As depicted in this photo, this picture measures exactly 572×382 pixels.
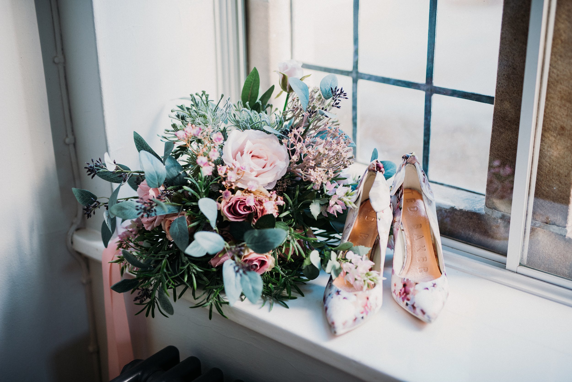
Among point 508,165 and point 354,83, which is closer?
point 508,165

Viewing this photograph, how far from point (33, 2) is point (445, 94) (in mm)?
894

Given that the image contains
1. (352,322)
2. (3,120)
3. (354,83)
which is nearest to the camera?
(352,322)

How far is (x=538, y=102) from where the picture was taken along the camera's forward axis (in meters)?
0.71

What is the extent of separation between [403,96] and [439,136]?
0.13 m

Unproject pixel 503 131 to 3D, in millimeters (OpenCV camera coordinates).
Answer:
(425, -116, 804)

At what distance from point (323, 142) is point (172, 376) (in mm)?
534

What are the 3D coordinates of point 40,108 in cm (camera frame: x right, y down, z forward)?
(-54, -18, 90)

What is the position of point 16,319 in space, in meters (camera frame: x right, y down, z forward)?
(-0.62, 0.30, 0.95)

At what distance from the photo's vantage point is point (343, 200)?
752 millimetres

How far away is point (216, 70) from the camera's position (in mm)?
1085

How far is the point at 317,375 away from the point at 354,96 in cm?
66

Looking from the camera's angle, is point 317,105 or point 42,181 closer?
point 317,105

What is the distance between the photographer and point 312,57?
108 cm

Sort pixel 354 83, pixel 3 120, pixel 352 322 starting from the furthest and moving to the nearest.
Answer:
pixel 354 83, pixel 3 120, pixel 352 322

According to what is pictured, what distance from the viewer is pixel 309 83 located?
1.09 m

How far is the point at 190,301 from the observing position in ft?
2.72

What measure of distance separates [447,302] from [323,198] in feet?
1.03

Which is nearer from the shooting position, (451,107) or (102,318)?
(451,107)

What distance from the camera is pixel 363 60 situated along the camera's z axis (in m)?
1.01

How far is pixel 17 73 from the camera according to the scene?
33.4 inches

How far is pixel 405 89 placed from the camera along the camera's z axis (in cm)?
96

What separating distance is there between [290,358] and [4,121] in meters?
0.75
